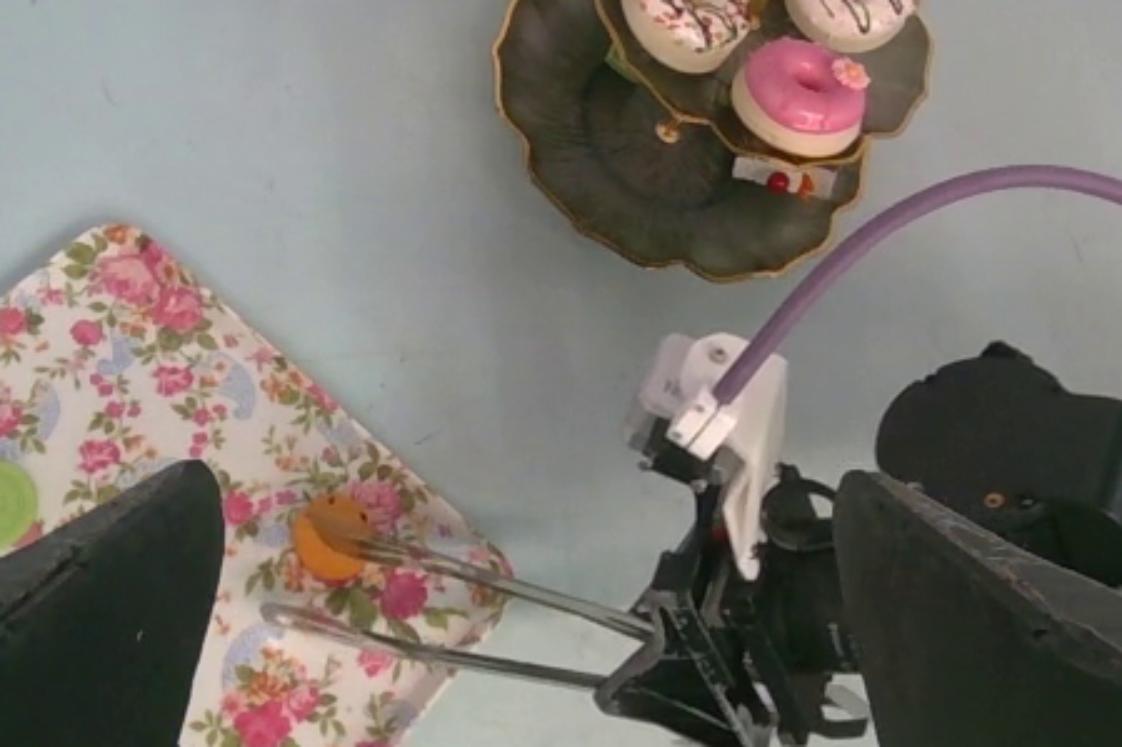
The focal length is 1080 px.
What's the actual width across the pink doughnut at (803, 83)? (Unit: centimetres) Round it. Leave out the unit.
7
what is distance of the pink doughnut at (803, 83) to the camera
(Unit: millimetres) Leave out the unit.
544
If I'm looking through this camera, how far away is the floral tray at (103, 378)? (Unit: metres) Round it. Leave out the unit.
0.55
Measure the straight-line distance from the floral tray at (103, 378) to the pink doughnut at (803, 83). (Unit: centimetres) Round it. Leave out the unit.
39
